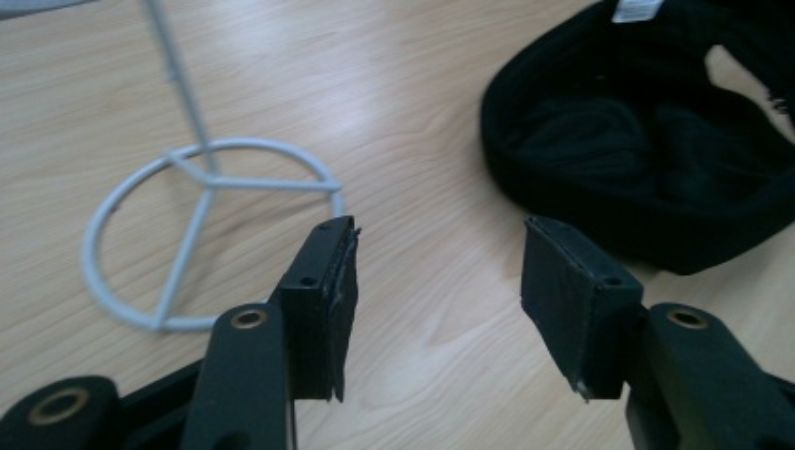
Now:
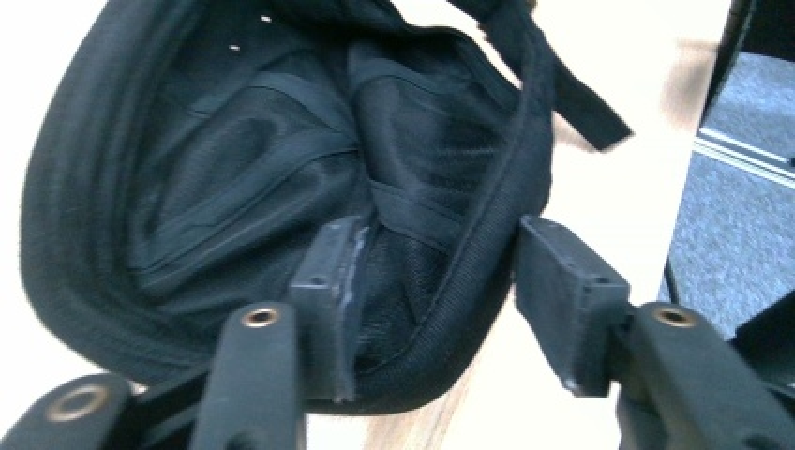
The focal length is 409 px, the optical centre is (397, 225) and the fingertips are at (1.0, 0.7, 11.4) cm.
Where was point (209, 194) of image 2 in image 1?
[553, 145]
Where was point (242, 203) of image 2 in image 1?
[576, 156]
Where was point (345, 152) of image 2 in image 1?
[646, 153]
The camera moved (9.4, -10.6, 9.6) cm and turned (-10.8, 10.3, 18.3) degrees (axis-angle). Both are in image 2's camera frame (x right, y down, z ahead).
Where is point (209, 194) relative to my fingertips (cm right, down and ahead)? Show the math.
Match in image 1: (553, 145)
Lens distortion: small
With the camera's turn undone = (553, 145) rotated by (10.8, -10.3, -18.3) degrees = (436, 32)
Disparity in x = 436 - 209 = 227 px
Pixels from centre = 436 - 397 = 39 px
Depth = (focal length · move right - pixels from centre · move ahead) / disparity = (409 · 9.4 - 39 · 9.6) / 227 = (3844.6 - 374.4) / 227 = 3470.2 / 227 = 15.3 cm
Right of the camera = (x - centre x) · depth / focal length = (209 - 397) · 15.3 / 409 = -7.0 cm
Down from the camera = (y - centre y) · depth / focal length = (194 - 225) · 15.3 / 409 = -1.2 cm
Offset = (right, down, depth) - fingertips = (-7.0, -1.2, 15.3) - (1.0, 0.7, 11.4) = (-8.0, -1.9, 3.9) cm
Is that point where the fingertips would close? no
